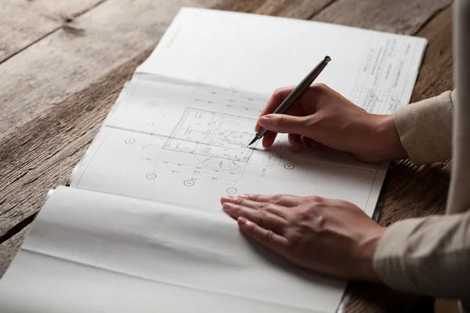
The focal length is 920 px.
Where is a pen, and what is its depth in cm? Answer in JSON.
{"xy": [295, 95], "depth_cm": 104.7}
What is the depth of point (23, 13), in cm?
128.6
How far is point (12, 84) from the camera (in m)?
1.150
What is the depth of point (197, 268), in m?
0.902
